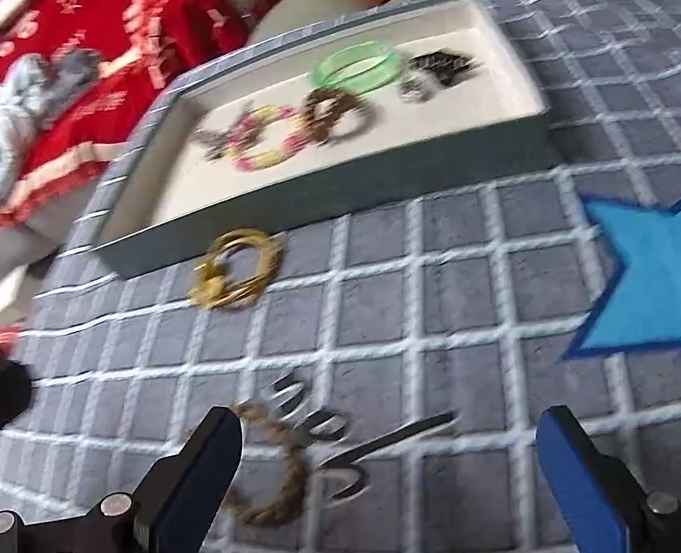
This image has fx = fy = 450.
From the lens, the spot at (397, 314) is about 189 mm away.
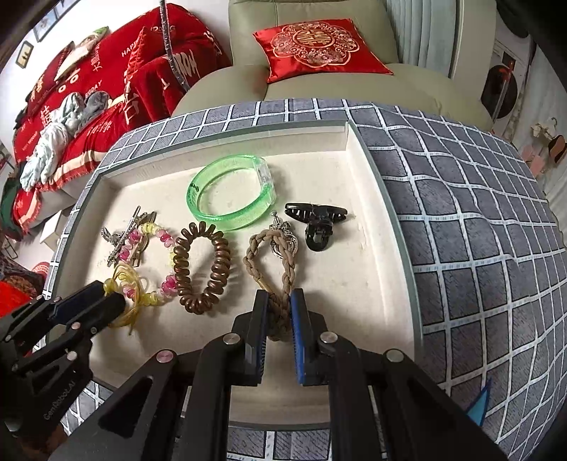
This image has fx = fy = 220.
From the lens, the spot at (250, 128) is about 176 mm away.
